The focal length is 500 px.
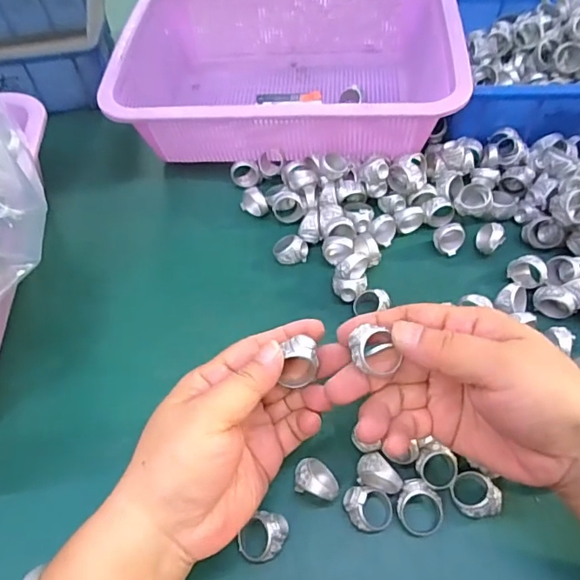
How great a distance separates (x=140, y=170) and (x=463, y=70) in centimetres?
30.0

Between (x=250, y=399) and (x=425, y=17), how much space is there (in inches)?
16.38

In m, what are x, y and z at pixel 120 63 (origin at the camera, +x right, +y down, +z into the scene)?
(-0.149, -0.199, 0.435)

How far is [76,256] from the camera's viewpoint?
422mm

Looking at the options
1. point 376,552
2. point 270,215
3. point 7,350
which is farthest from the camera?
point 270,215

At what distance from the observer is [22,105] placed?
0.395 metres

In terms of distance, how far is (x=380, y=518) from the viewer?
0.954 ft

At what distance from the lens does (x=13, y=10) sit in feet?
1.887

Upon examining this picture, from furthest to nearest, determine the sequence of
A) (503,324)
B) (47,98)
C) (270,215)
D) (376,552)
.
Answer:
(47,98) → (270,215) → (376,552) → (503,324)

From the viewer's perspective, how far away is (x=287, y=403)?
0.925ft

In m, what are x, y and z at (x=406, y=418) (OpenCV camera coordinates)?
(0.061, 0.067, 0.261)

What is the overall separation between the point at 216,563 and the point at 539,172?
1.242 ft

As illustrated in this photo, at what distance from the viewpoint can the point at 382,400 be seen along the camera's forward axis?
0.255 m

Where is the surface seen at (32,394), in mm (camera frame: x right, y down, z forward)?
(-180, 73, 348)

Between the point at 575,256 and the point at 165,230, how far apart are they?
33.3 centimetres

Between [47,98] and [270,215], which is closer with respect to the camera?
[270,215]

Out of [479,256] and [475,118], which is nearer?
[479,256]

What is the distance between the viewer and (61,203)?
452mm

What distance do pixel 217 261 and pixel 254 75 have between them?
0.790 feet

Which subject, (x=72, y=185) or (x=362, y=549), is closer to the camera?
(x=362, y=549)

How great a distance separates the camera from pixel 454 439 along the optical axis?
0.262 metres

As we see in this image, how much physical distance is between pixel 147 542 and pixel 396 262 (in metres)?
0.268

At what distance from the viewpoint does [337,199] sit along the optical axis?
1.356ft
